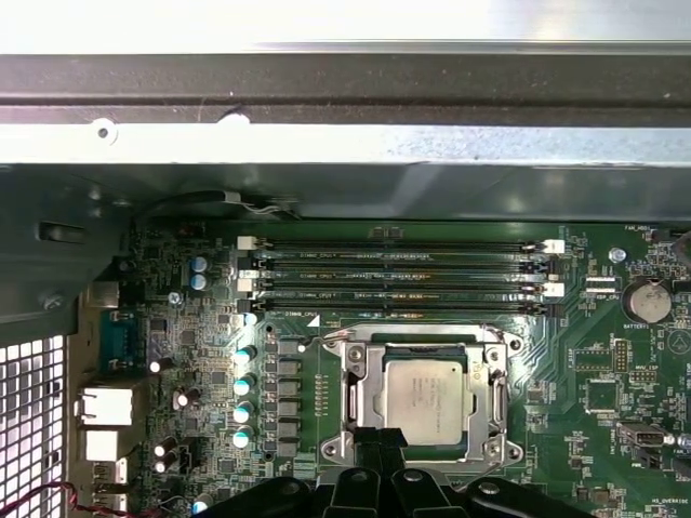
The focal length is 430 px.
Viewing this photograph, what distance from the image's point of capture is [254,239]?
0.207 metres

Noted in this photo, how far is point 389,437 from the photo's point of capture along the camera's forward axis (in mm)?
142

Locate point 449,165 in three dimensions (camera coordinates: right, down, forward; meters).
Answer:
(0.018, -0.016, 0.075)

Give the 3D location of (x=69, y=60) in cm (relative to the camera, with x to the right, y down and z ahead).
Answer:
(-4.7, -3.4, 7.3)

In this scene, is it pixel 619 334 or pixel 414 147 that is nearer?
pixel 414 147

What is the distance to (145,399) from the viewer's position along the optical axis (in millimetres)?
210

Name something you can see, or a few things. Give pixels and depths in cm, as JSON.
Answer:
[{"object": "cpu cover", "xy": [360, 400], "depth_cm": 21.3}, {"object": "round coin battery", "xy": [648, 301], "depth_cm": 21.2}]

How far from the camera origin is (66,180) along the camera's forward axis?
0.138 m

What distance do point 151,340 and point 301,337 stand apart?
0.257ft

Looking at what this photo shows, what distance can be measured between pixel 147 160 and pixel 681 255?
23.7cm

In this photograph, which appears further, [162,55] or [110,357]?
[110,357]

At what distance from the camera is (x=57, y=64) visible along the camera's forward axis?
0.073 metres

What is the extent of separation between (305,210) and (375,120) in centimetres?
13.7

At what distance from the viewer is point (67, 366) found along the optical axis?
0.187m

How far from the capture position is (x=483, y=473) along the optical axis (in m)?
0.215

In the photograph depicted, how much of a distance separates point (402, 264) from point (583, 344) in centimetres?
10.2

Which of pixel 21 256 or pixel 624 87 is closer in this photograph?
pixel 624 87

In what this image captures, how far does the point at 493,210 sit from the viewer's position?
0.629ft
